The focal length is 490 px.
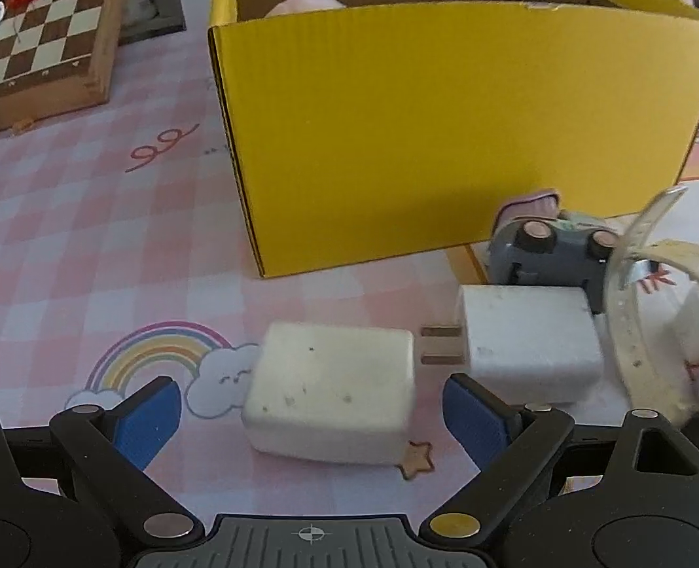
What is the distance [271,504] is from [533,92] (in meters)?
0.18

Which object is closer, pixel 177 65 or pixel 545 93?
pixel 545 93

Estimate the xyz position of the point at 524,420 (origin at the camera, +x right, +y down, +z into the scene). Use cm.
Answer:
(3.9, 3.0, 10.0)

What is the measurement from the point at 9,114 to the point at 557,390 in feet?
1.44

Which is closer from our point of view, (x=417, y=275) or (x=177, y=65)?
(x=417, y=275)

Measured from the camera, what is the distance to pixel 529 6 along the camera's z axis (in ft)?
0.46

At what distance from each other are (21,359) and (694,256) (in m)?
0.27

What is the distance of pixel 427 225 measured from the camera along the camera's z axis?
0.21 m

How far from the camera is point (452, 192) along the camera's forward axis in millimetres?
198

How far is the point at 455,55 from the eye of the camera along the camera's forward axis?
151 millimetres

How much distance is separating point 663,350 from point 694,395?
0.03 metres

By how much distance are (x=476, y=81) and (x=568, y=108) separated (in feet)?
0.15

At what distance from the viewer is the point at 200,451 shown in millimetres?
163

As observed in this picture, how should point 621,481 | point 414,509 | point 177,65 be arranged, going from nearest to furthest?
point 621,481
point 414,509
point 177,65

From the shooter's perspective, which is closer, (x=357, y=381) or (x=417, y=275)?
(x=357, y=381)

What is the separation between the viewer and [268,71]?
144mm

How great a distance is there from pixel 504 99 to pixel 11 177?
0.33 meters

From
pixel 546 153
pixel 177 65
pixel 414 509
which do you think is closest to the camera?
pixel 414 509

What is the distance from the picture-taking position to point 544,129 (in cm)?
18.3

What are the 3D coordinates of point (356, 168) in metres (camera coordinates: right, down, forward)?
(0.003, -0.043, 0.181)

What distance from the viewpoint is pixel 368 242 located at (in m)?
0.21

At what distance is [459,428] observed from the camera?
4.99 inches

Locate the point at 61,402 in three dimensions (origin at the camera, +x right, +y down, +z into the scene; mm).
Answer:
(-119, 51, 175)
